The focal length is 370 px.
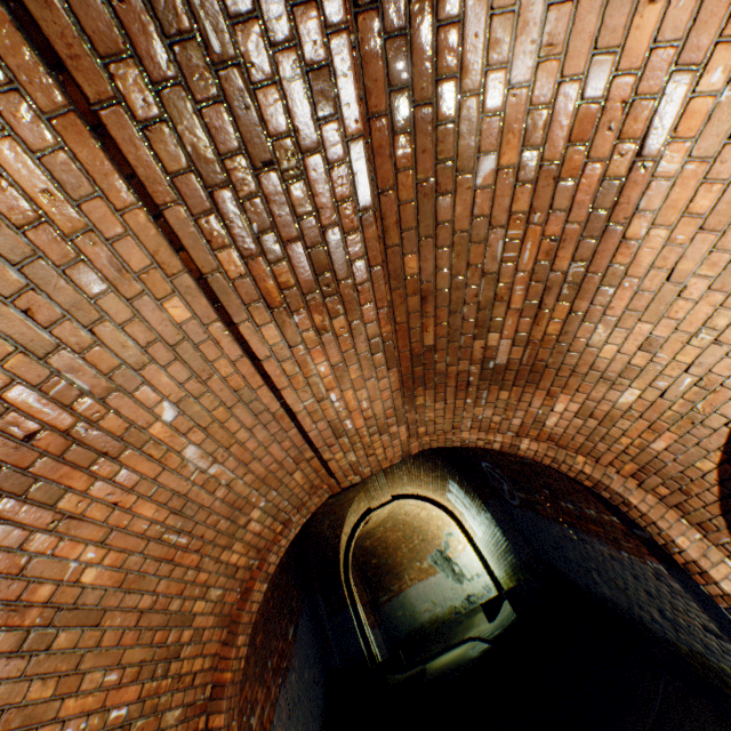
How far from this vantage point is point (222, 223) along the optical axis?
4.66ft

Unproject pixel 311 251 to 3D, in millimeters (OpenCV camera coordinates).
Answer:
(-249, -521, 1677)

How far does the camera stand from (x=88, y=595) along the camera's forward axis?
189 cm

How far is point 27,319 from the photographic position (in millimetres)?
1309

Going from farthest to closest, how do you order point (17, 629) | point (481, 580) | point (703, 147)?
point (481, 580) > point (17, 629) > point (703, 147)

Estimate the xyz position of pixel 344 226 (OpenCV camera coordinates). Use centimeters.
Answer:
(-10, -63, 165)

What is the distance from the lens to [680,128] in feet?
4.69

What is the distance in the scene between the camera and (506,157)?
163cm

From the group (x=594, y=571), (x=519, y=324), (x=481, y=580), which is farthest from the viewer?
(x=481, y=580)

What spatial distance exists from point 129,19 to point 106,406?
1.43 meters

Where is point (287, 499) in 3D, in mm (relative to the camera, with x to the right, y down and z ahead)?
(-742, 1273, 3467)

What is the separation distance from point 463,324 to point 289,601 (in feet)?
20.2

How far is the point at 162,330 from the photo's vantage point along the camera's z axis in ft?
5.58

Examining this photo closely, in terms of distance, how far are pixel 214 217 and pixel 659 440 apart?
3385 mm

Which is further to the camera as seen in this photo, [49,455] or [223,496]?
[223,496]

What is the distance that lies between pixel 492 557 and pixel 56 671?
11379mm

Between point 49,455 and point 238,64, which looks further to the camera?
point 49,455

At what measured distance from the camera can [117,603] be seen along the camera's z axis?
6.79 feet

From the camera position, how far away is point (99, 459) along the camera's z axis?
1758 mm

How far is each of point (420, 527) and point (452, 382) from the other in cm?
1393

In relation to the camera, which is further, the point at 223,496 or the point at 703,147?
the point at 223,496

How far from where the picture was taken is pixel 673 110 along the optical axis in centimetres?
139

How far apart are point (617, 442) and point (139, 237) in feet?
12.1
